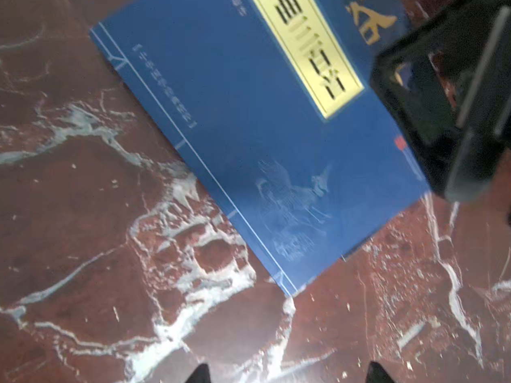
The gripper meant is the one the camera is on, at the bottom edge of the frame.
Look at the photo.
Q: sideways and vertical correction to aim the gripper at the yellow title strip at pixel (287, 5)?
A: To face the yellow title strip at pixel (287, 5) head-on, the hand should translate 0.0in left and 4.8in up.
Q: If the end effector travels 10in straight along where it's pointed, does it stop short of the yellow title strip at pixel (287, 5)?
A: no
